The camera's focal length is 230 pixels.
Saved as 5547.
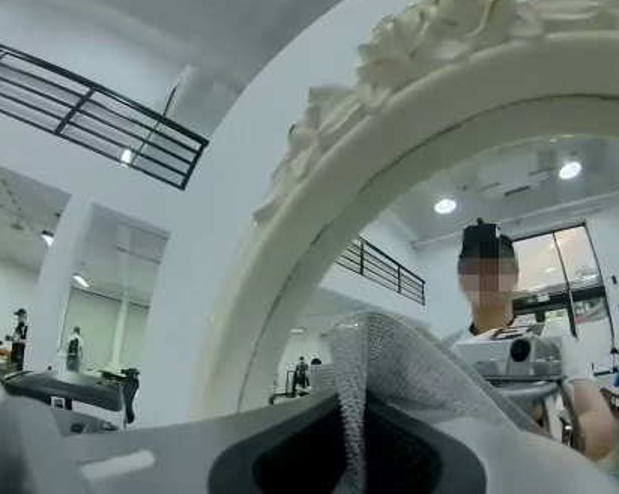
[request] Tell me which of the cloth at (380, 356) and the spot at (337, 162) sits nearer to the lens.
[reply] The cloth at (380, 356)
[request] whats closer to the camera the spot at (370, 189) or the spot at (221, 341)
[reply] The spot at (370, 189)
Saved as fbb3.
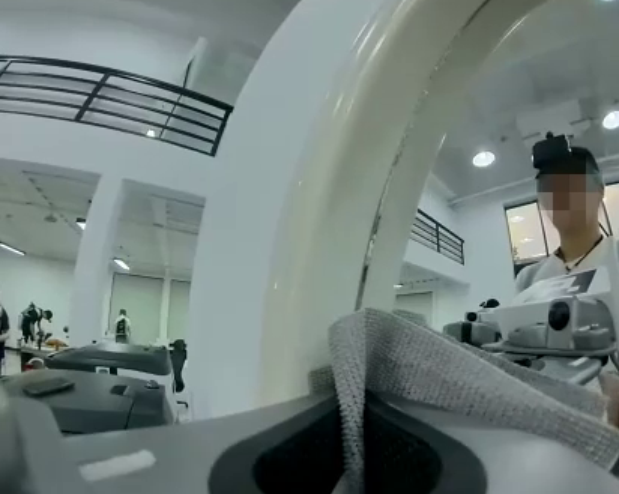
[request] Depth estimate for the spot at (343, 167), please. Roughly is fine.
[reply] 0.10 m
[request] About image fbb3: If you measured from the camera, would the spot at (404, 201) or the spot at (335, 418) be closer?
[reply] The spot at (335, 418)
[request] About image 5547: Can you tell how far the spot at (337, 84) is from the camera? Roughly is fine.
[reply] 0.14 m
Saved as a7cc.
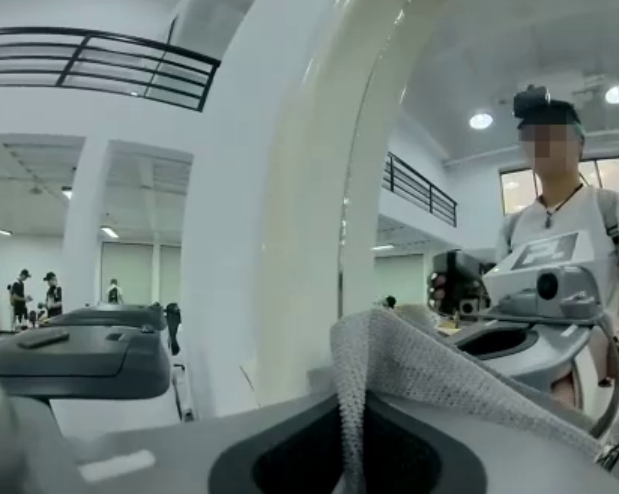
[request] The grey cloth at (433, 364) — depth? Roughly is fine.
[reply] 0.08 m
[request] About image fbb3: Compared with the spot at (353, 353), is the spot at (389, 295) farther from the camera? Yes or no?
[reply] Yes
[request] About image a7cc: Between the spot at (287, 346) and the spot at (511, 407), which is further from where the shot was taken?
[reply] The spot at (287, 346)
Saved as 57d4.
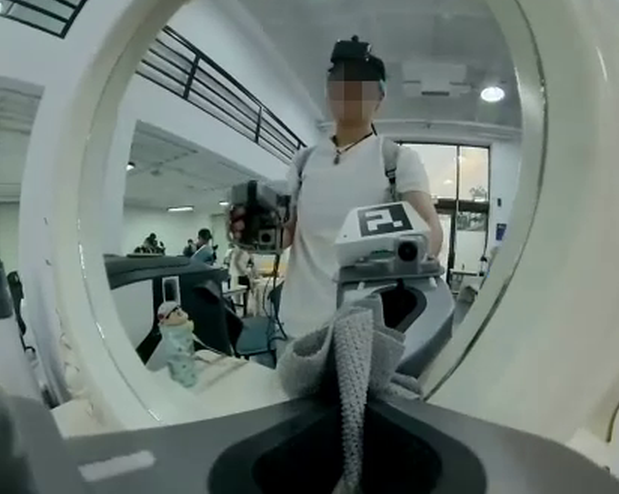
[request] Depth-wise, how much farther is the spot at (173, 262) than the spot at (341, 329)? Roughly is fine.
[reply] 0.85 m
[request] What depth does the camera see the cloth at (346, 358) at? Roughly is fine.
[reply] 0.09 m
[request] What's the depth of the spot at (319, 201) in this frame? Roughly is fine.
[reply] 0.67 m
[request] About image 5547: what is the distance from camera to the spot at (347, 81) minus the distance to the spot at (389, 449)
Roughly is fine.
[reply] 0.07 m
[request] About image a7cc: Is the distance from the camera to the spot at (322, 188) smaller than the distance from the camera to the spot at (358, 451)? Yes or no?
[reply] No
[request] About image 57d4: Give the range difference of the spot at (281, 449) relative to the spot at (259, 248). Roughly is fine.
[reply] -0.57 m
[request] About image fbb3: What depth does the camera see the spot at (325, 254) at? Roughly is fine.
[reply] 0.10 m
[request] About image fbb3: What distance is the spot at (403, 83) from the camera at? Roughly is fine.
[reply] 0.10 m
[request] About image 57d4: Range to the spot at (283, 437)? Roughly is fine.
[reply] 0.06 m
